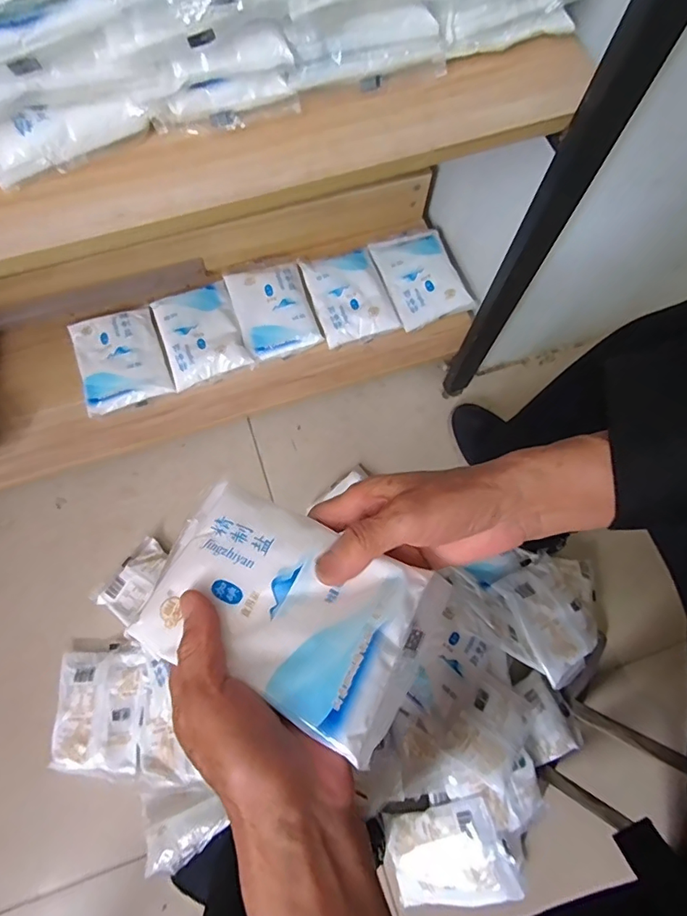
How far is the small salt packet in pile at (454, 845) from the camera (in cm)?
60.8
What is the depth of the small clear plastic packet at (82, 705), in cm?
66.7
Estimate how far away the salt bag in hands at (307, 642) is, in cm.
29.7
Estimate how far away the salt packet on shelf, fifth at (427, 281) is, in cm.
75.6
